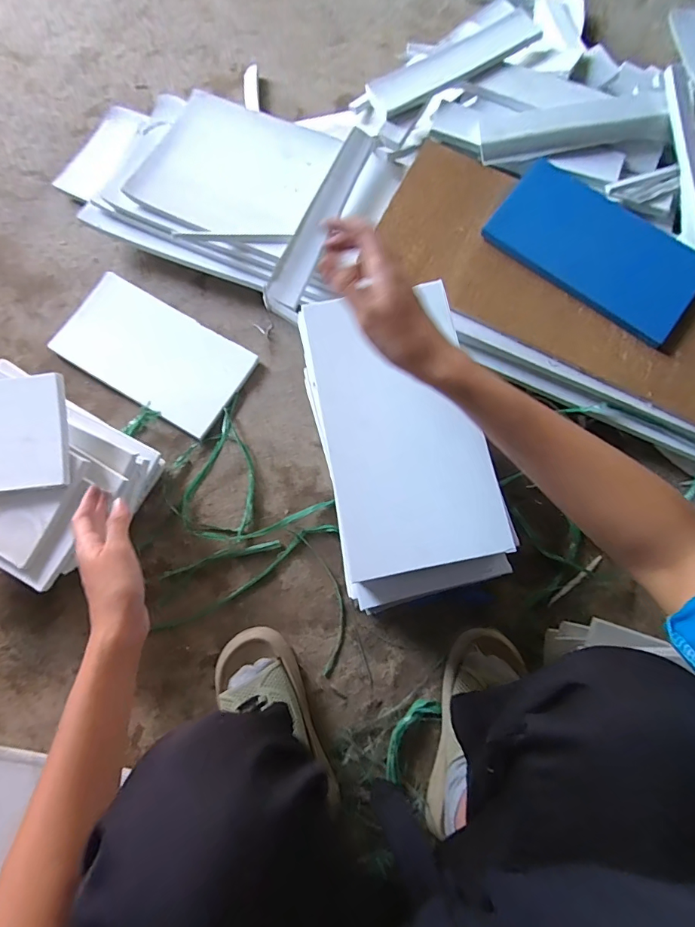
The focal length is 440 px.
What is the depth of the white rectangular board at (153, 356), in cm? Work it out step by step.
Edges: (77, 308), (230, 399)
Actual span ≈ 27.0 cm
Span in the image = √((230 − 77)² + (399 − 308)²) = 178 px
Distance from the camera = focal length × actual span ÷ span in the image = 440 × 27.0 ÷ 178 = 66.7 cm
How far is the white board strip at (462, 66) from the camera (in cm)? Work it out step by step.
Edges: (371, 105), (534, 23)
Actual span ≈ 27.9 cm
Span in the image = √((534 − 371)² + (105 − 23)²) = 182 px
Distance from the camera = focal length × actual span ÷ span in the image = 440 × 27.9 ÷ 182 = 67.5 cm
